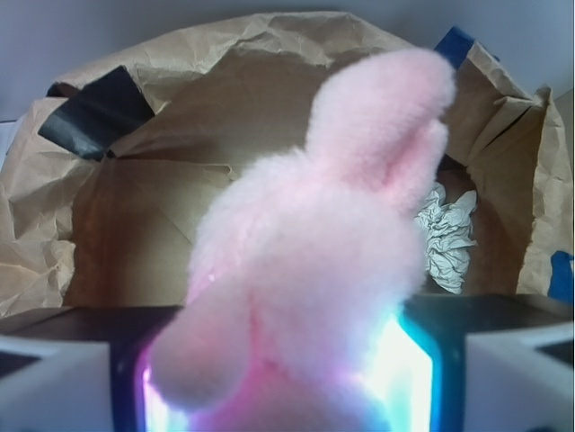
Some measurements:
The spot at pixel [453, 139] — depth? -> approximately 156 mm
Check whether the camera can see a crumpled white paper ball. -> yes
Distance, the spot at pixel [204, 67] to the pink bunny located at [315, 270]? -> approximately 100 mm
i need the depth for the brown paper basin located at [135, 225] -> approximately 198 mm
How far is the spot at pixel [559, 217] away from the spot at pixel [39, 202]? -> approximately 203 mm
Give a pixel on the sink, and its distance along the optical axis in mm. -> not in view
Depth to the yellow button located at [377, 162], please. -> yellow button not found
